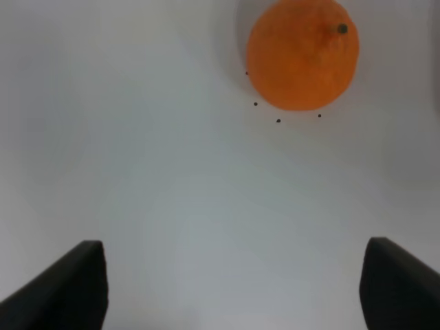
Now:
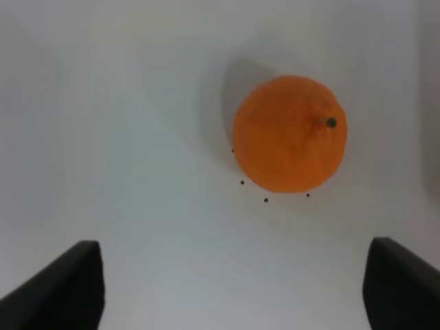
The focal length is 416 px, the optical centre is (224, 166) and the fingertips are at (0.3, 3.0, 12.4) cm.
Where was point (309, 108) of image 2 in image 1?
[321, 17]
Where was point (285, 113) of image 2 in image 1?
[298, 25]
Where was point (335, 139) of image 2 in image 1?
[347, 50]
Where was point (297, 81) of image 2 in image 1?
out of view
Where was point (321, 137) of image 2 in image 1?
[332, 48]
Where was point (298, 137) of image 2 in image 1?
[310, 49]
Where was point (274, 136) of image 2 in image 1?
[287, 49]
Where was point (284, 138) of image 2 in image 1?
[296, 51]
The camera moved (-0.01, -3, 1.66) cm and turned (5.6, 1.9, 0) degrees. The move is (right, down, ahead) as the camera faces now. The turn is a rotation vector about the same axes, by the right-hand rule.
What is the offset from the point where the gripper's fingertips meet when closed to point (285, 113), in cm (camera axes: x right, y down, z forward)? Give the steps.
Match in image 1: (298, 25)
Lens distortion: small
Corrected for the turn = (298, 25) rotated by (-5.6, -1.9, 0) degrees = (282, 70)
Shift in y = 70 - 113 = -43 px
Pixels from centre = 70 - 166 = -96 px
Depth = (focal length * move down - pixels from centre * move ahead) / shift = (416 * (-3) - (-96) * 1.66) / (-43) = (-1248 - (-159.36)) / (-43) = -1088.64 / (-43) = 25.3 cm
Right of the camera = (x - centre x) * depth / focal length = (285 - 224) * 25.3 / 416 = 3.7 cm
Down from the camera = (y - centre y) * depth / focal length = (113 - 166) * 25.3 / 416 = -3.2 cm
From the fingertips = (right, down, depth) - fingertips = (3.7, -3.2, 25.3) - (0.3, 3.0, 12.4) = (3.4, -6.2, 12.9) cm
Would the fingertips close on that exact spot? no
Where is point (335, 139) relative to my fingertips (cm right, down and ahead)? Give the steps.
Match in image 1: (347, 50)
Lens distortion: small
Corrected for the turn = (347, 50) rotated by (-5.6, -1.9, 0) degrees = (330, 94)
Shift in y = 94 - 139 = -45 px
Pixels from centre = 94 - 166 = -72 px
Depth = (focal length * move down - pixels from centre * move ahead) / shift = (416 * (-3) - (-72) * 1.66) / (-45) = (-1248 - (-119.52)) / (-45) = -1128.48 / (-45) = 25.1 cm
Right of the camera = (x - centre x) * depth / focal length = (335 - 224) * 25.1 / 416 = 6.7 cm
Down from the camera = (y - centre y) * depth / focal length = (139 - 166) * 25.1 / 416 = -1.6 cm
From the fingertips = (right, down, depth) - fingertips = (6.7, -1.6, 25.1) - (0.3, 3.0, 12.4) = (6.4, -4.6, 12.7) cm
Would the fingertips close on that exact spot? no
